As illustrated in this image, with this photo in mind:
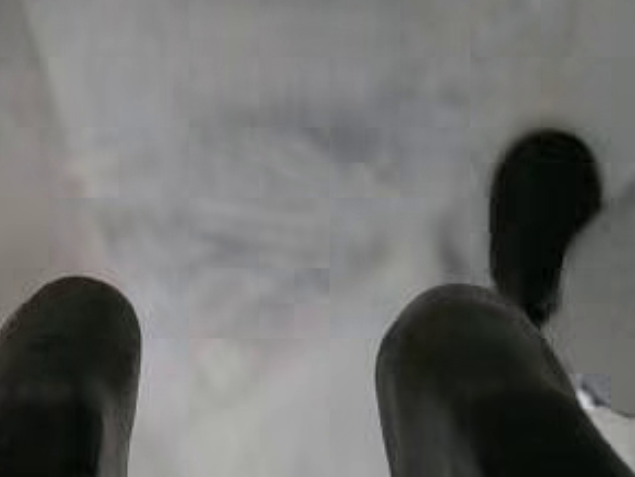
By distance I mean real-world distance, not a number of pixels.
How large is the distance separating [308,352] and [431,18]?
0.790ft

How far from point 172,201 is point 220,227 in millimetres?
39

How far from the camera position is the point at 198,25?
610mm

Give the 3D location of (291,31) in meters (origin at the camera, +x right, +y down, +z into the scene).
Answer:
(-0.019, -0.136, 0.609)

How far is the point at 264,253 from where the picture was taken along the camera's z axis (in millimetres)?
635

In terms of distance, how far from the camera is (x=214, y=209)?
0.631 meters

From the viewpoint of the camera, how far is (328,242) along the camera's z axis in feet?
2.073

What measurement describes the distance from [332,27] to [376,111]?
62mm

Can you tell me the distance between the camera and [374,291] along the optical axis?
0.636 metres

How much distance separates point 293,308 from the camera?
2.103ft

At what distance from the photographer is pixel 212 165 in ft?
2.052

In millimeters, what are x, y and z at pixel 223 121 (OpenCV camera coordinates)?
(-66, -79, 620)

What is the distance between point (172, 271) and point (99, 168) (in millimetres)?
90

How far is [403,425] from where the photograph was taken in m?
0.095
